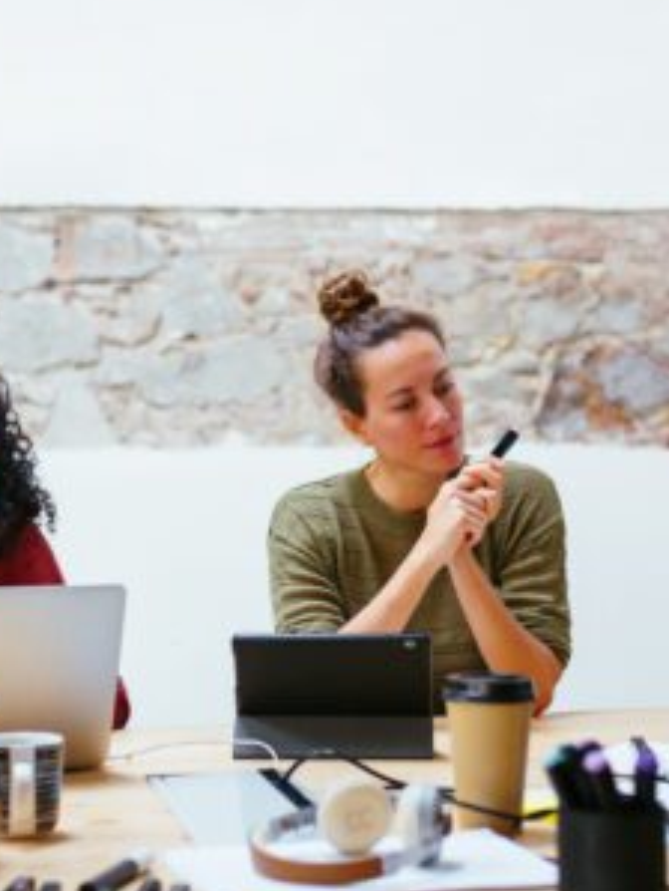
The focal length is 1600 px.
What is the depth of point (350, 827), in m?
1.354
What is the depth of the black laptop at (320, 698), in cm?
198.7
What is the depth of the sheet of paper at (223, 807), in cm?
168.8
